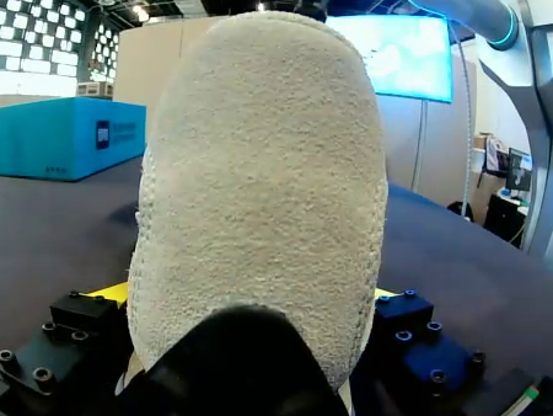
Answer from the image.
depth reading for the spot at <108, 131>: 16.7 inches.
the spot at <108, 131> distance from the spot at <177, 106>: 19.7 inches.
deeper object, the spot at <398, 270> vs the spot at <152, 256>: The spot at <398, 270>.
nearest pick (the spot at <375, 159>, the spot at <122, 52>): The spot at <375, 159>.
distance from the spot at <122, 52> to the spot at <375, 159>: 118.1 inches.
